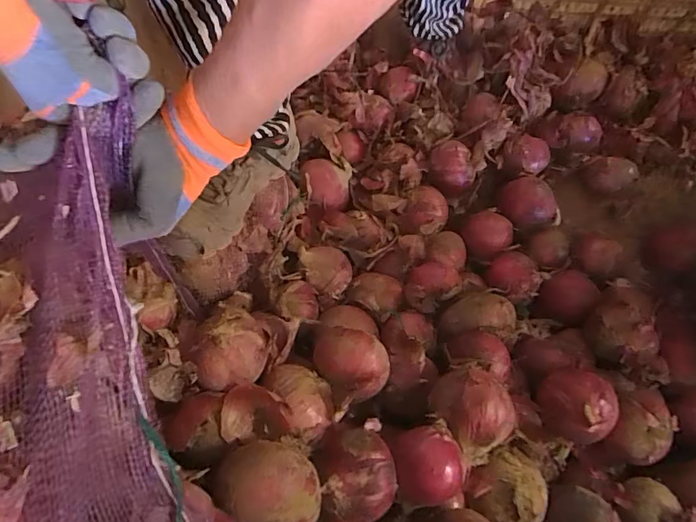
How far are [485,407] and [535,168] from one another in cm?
44.9

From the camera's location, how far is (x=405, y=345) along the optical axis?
54.8 cm

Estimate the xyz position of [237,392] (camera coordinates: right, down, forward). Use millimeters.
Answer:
(-108, 128, 435)

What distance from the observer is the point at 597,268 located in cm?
69.5

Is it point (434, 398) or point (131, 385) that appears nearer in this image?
point (131, 385)

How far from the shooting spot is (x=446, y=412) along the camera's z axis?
47.1cm

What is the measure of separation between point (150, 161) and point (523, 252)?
572 millimetres

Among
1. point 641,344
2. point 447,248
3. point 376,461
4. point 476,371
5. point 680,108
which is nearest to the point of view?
point 376,461

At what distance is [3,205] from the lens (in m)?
0.288

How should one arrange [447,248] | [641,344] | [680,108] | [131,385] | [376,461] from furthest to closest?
[680,108]
[447,248]
[641,344]
[376,461]
[131,385]

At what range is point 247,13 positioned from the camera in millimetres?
251

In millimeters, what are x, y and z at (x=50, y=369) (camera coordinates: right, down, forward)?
(-169, 61, 253)

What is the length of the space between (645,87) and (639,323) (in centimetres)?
42.3

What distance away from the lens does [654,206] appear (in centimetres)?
80.0

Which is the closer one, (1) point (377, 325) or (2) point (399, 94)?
(1) point (377, 325)

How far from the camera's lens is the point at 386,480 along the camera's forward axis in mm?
420

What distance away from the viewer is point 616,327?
0.612 metres

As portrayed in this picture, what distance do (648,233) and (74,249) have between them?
0.873m

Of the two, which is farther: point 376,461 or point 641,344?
point 641,344

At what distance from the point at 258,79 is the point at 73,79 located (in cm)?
10.5

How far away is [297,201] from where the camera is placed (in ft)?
2.034

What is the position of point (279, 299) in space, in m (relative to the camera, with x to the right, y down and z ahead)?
(-0.084, 0.048, 0.546)

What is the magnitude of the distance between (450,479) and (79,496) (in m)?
0.318
